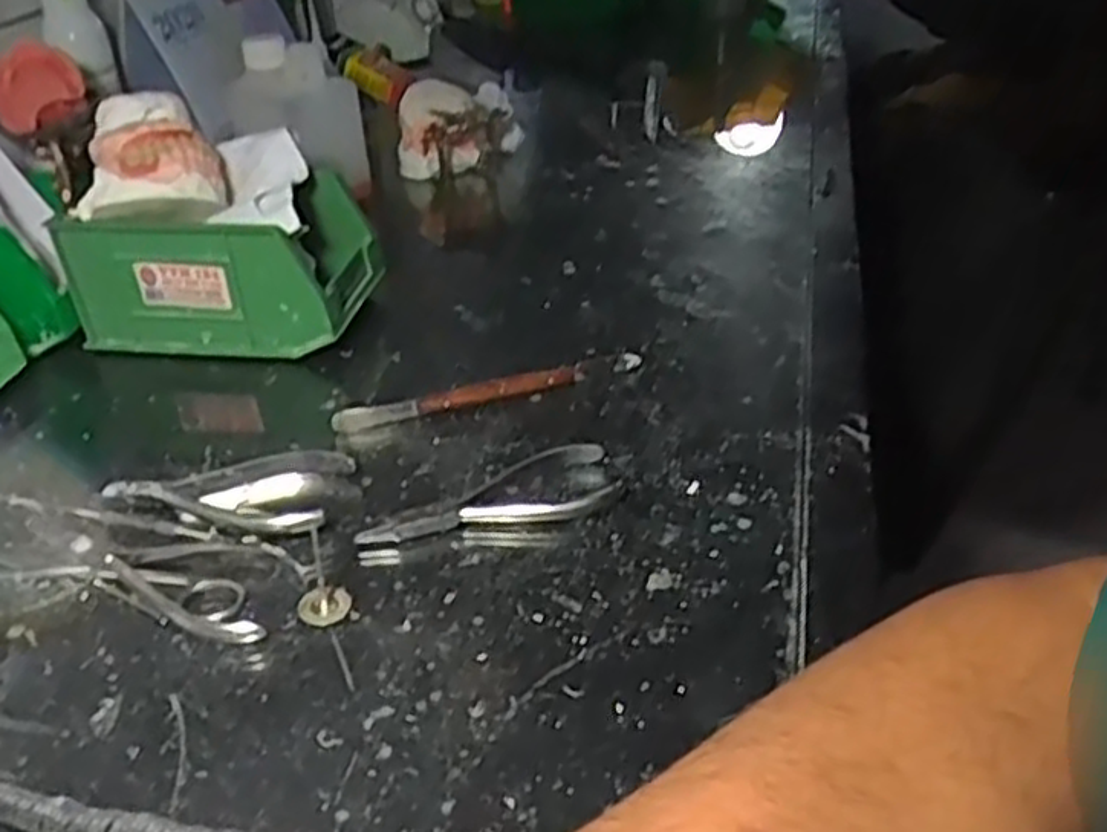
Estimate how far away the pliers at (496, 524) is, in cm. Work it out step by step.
Edges: (363, 563), (608, 456)
Actual size parallel to the image plane ~ 12.7 cm
Apparent size = sqrt((608 - 363)**2 + (563 - 456)**2) = 267 px
Focal length ~ 1000 px
Distance from the camera = focal length * actual size / apparent size = 1000 * 12.7 / 267 = 47.6 cm
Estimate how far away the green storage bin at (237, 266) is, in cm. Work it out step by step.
Edges: (75, 306), (382, 251)
Actual size parallel to the image plane ~ 19.8 cm
Apparent size = sqrt((382 - 75)**2 + (306 - 251)**2) = 312 px
Distance from the camera = focal length * actual size / apparent size = 1000 * 19.8 / 312 = 63.5 cm
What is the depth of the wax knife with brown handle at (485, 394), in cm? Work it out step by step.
Edges: (331, 425), (642, 362)
Actual size parallel to the image plane ~ 17.5 cm
Apparent size = sqrt((642 - 331)**2 + (425 - 362)**2) = 317 px
Distance from the camera = focal length * actual size / apparent size = 1000 * 17.5 / 317 = 55.2 cm
